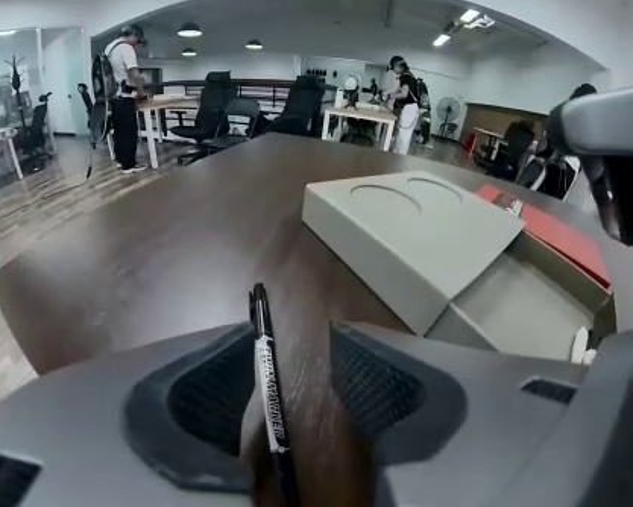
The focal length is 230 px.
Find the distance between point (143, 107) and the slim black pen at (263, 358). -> 2.639 m.
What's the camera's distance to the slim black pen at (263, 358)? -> 0.137 m.
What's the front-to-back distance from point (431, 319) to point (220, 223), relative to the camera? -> 0.099 m.
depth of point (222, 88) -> 2.031 m.
